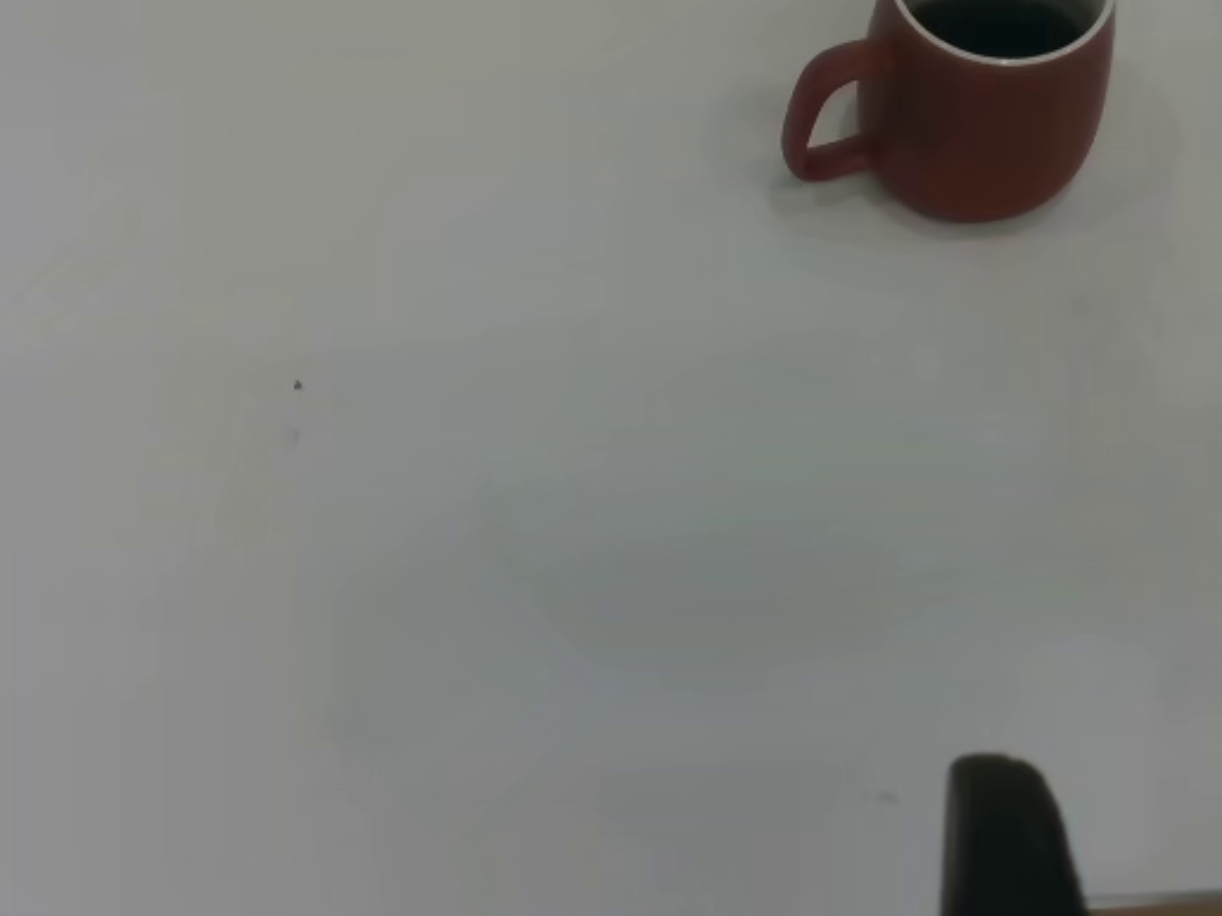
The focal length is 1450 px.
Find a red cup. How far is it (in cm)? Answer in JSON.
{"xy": [974, 136], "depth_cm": 53.7}
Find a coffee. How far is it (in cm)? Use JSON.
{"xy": [983, 22], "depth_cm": 56.3}
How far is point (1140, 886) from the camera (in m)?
0.47
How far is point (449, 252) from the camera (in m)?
0.58
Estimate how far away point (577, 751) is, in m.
0.50
